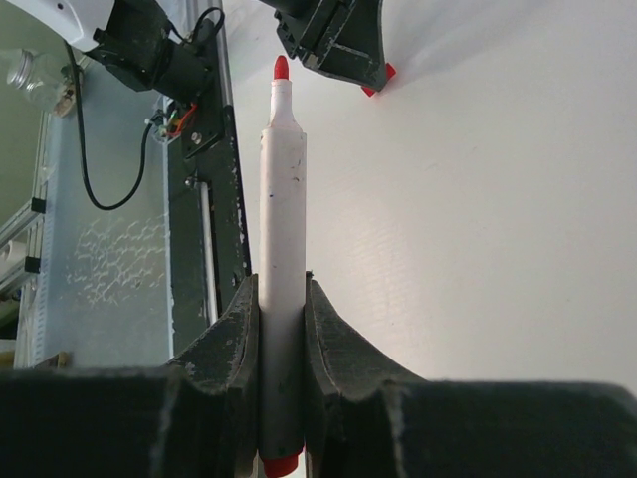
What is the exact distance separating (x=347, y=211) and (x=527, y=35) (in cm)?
18.4

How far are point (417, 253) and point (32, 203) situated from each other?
2.493ft

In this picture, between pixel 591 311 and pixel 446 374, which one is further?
pixel 446 374

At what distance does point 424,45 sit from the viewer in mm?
367

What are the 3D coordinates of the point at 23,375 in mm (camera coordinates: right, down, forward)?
(-24, 11, 33)

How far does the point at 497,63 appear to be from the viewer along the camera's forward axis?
1.068ft

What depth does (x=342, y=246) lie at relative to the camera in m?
0.37

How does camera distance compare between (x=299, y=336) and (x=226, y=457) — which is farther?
(x=299, y=336)

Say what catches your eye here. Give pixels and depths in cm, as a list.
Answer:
- white pen (281, 209): 10.9 cm

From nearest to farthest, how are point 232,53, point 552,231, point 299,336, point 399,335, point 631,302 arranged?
point 299,336
point 631,302
point 552,231
point 399,335
point 232,53

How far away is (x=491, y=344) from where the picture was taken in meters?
0.28

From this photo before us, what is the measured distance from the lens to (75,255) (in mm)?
661

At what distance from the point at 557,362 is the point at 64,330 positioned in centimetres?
64.9

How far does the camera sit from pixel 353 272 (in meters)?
0.36

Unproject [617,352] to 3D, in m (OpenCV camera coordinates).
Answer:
(0.164, 0.062, 0.246)

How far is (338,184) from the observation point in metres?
0.39

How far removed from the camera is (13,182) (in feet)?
5.20

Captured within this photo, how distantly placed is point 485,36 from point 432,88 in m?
0.05
